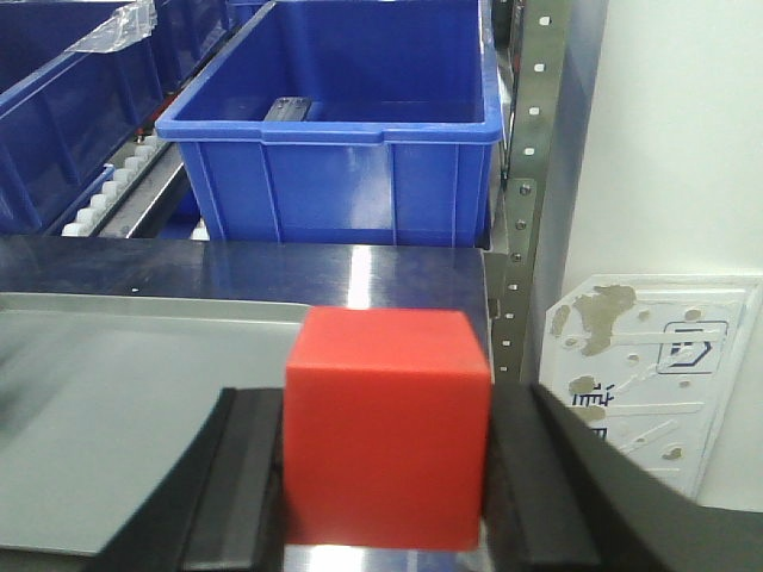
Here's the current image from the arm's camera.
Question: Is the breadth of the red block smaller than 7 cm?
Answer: yep

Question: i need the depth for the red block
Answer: 9.1 cm

